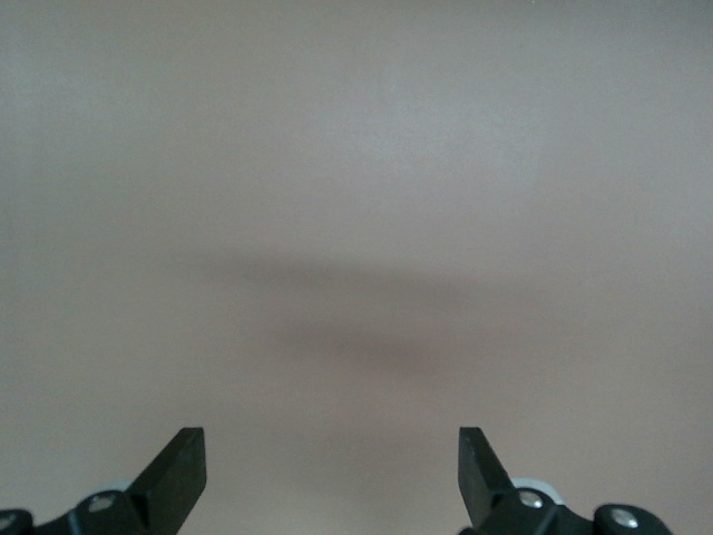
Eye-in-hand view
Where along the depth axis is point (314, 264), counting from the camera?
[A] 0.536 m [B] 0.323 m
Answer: [A]
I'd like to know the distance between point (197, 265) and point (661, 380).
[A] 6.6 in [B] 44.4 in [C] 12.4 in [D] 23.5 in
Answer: [D]
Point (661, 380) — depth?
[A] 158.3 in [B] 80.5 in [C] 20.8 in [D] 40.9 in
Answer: [C]
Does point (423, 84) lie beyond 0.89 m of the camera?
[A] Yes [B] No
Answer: [B]
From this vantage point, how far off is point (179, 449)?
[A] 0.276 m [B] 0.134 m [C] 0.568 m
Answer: [B]
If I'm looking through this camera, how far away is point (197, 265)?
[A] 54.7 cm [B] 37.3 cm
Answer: [A]
